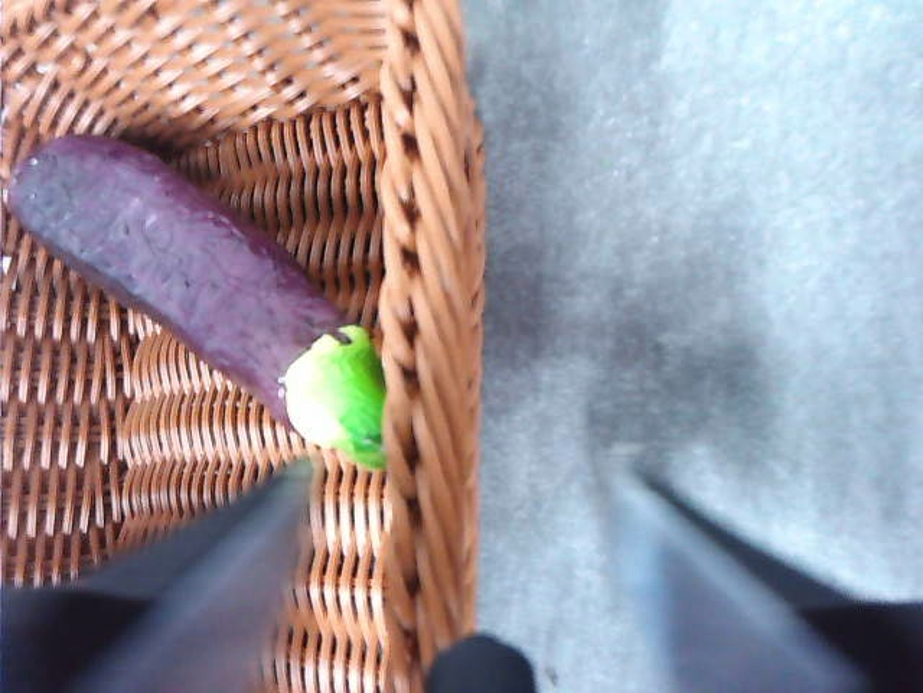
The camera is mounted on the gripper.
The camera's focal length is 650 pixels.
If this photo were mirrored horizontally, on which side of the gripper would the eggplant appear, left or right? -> right
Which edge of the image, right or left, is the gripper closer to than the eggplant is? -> right
